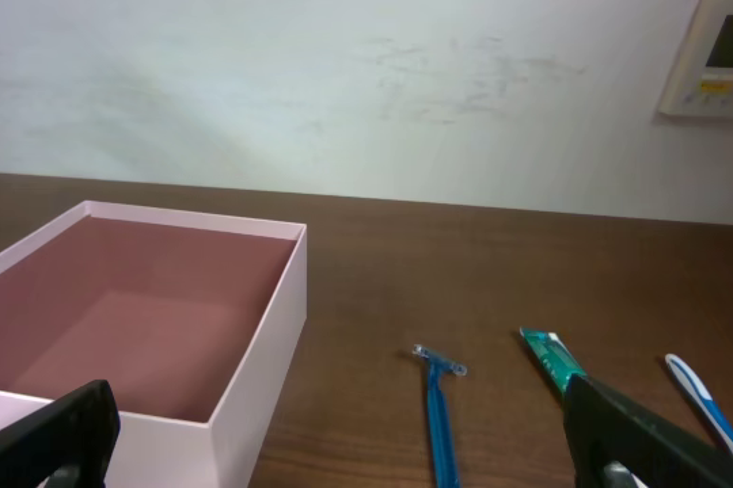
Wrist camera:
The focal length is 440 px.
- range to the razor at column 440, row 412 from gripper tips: 23.5 centimeters
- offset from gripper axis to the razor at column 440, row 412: right by 7.6 centimeters and down by 16.0 centimeters
